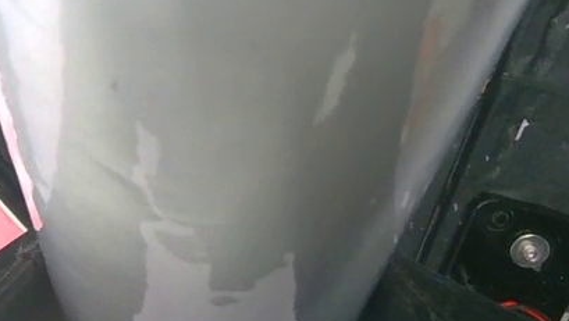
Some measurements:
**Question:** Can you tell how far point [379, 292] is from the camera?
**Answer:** roughly 0.109 metres

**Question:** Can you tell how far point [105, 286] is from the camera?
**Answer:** roughly 0.084 metres

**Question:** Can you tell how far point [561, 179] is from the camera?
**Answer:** roughly 0.335 metres

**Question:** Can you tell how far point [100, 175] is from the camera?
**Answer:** roughly 0.065 metres

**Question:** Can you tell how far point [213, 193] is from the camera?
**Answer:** roughly 0.065 metres

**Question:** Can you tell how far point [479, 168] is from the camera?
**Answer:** roughly 0.338 metres

